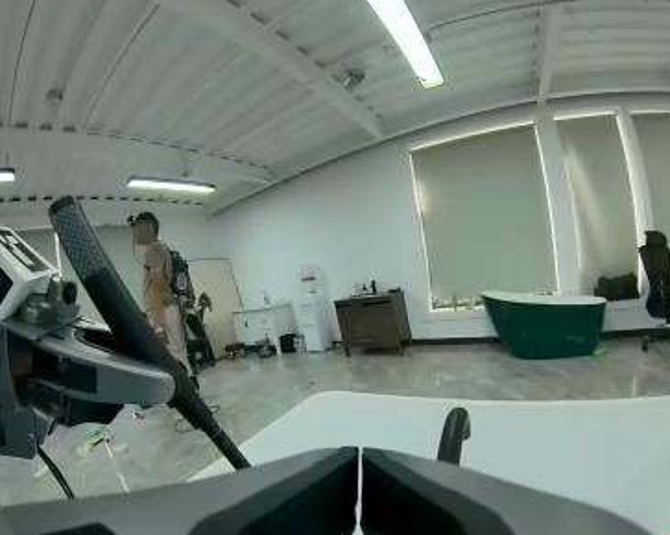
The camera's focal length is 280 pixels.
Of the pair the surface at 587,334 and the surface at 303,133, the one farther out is the surface at 303,133.
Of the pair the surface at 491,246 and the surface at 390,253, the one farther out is the surface at 390,253.
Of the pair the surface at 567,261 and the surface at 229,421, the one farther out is the surface at 567,261.
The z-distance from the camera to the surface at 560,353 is 7 ft.
